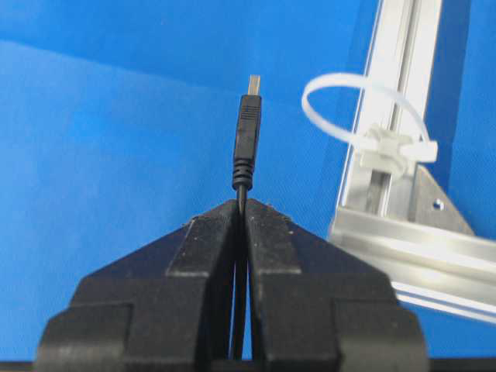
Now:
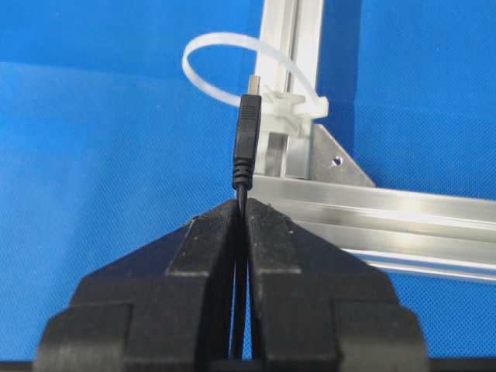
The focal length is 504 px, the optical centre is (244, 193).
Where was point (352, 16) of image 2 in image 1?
[456, 56]
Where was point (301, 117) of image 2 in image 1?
[407, 158]
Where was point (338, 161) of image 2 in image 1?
[438, 206]
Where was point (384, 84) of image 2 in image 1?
[485, 129]
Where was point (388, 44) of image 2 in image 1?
[492, 88]
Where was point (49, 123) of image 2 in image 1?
[149, 132]
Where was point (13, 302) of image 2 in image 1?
hidden
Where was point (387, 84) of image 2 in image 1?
[487, 129]
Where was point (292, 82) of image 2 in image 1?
[396, 120]
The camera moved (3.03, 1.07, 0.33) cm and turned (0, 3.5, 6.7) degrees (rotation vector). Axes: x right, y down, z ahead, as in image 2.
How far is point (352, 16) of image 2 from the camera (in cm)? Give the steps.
In image 1: (456, 56)
Lens distortion: small
Without the rotation = (456, 56) rotated by (0, -3.5, -6.7) degrees = (404, 38)
Disparity in x = 404 - 352 = 52 px
Pixels from centre = 404 - 244 = 160 px
Depth = (focal length * move right - pixels from centre * move ahead) / disparity = (504 * 3.03 - 160 * 0.33) / 52 = (1527.12 - 52.8) / 52 = 1474.32 / 52 = 28.4 cm
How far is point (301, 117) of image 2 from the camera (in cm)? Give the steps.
In image 1: (407, 158)
Lens distortion: small
Without the rotation = (407, 158) rotated by (0, -3.5, -6.7) degrees = (369, 142)
Disparity in x = 369 - 301 = 68 px
Pixels from centre = 369 - 244 = 125 px
Depth = (focal length * move right - pixels from centre * move ahead) / disparity = (504 * 3.03 - 125 * 0.33) / 68 = (1527.12 - 41.25) / 68 = 1485.87 / 68 = 21.9 cm
